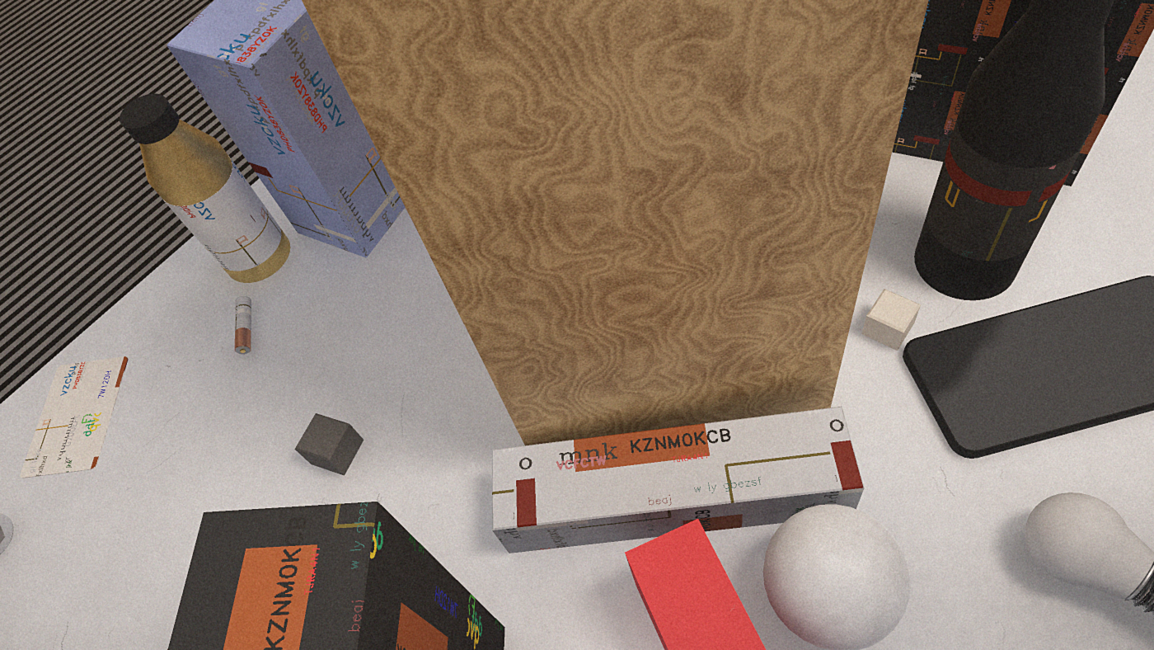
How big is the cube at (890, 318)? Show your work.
Physical size ≈ 2.9 cm
Endpoints: (879, 341), (901, 296)
Apparent size = √((901 − 879)² + (341 − 296)²) = 50 px
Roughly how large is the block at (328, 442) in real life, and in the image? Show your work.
Physical size ≈ 3.2 cm
Endpoints: (306, 430), (354, 456)
Apparent size = √((354 − 306)² + (456 − 430)²) = 55 px
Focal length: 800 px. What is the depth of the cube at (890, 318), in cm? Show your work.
Depth = focal length × physical size ÷ apparent size = 800 × 2.9 ÷ 50 = 46.4 cm
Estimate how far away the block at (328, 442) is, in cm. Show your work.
Depth = focal length × physical size ÷ apparent size = 800 × 3.2 ÷ 55 = 46.5 cm
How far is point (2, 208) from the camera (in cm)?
186.5
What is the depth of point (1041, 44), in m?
0.353
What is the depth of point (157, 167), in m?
0.497
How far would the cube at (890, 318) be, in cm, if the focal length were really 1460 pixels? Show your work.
Depth = focal length × physical size ÷ apparent size = 1460 × 2.9 ÷ 50 = 84.7 cm
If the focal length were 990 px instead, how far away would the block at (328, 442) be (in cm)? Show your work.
Depth = focal length × physical size ÷ apparent size = 990 × 3.2 ÷ 55 = 57.6 cm
